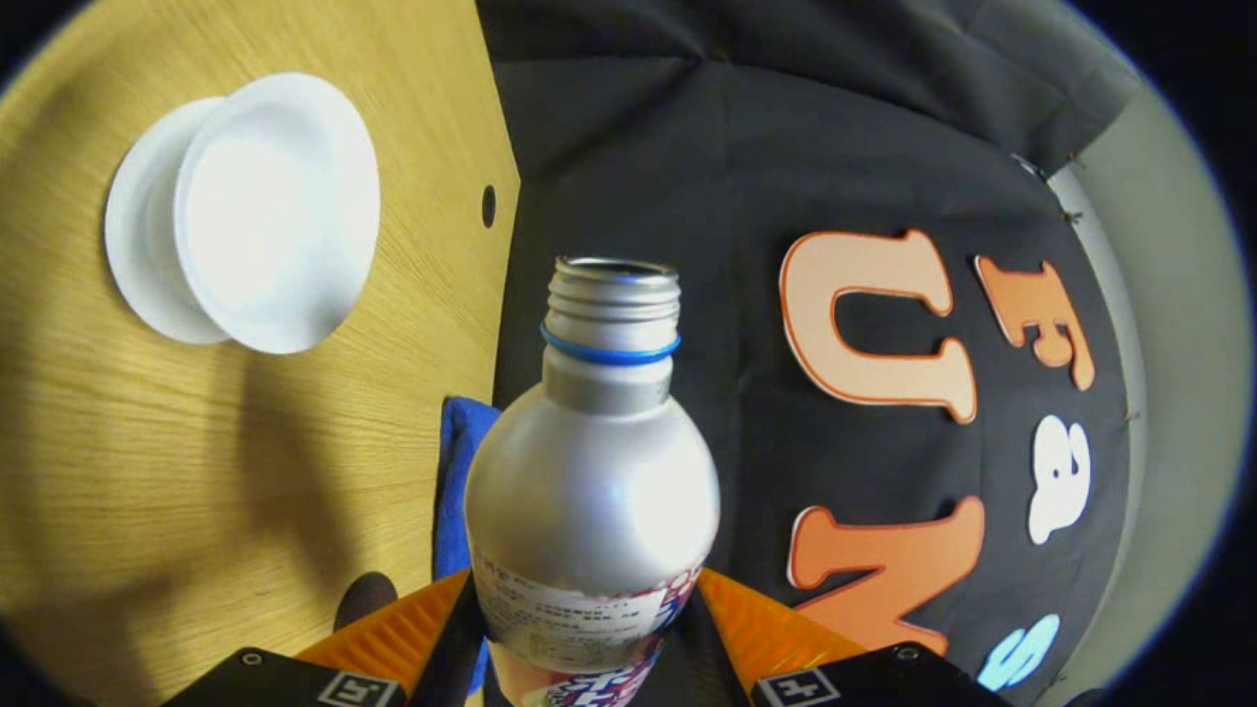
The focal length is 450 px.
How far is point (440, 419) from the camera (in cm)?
33.7
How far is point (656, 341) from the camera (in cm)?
8.1
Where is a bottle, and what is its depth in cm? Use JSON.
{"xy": [591, 492], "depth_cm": 7.9}
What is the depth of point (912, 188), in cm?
52.5
